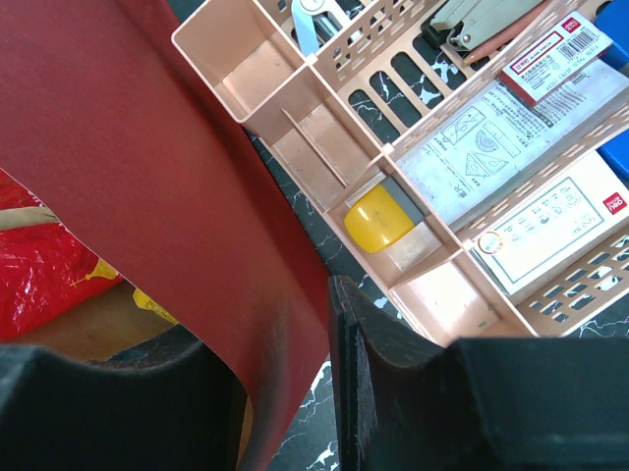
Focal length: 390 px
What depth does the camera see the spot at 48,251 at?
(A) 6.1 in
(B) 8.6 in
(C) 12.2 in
(B) 8.6 in
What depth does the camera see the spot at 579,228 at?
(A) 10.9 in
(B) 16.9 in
(A) 10.9 in
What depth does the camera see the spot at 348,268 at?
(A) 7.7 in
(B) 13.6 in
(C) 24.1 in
(B) 13.6 in
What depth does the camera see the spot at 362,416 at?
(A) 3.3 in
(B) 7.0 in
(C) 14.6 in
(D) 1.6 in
(A) 3.3 in
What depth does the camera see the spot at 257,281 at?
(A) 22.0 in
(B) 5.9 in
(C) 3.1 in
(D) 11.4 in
(B) 5.9 in
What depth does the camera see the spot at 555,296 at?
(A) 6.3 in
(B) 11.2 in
(B) 11.2 in
